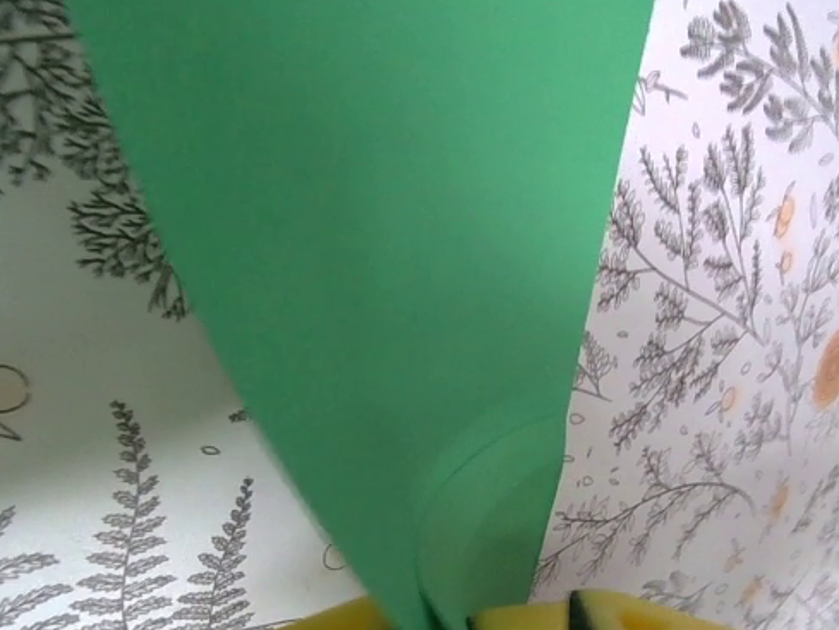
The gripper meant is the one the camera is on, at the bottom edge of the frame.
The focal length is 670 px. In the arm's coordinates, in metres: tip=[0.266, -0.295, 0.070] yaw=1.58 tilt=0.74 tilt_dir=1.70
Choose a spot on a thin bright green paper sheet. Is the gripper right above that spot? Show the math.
Thin bright green paper sheet: pixel (369, 145)
Where the gripper would land: (300, 473)
Gap right in the picture ~ 0.016 m
Gap up in the picture ~ 0.062 m
Picture right, in the arm's axes = (cos(yaw), sin(yaw)) = (cos(1.58), sin(1.58)) = (-0.009, 1.000)
Picture up, in the arm's axes = (-sin(yaw), cos(yaw)) = (-1.000, -0.009)
Move = gap right * picture right + gap up * picture up = 0.016 * (-0.009, 1.000) + 0.062 * (-1.000, -0.009) = (-0.062, 0.015) m
Goal = tip + move = (0.266, -0.295) + (-0.062, 0.015) = (0.204, -0.280) m
Distance to move = sqrt((-0.062)**2 + 0.015**2) = 0.064 m
Lined up (within 0.02 m)? 0.064 >= 0.02, so no
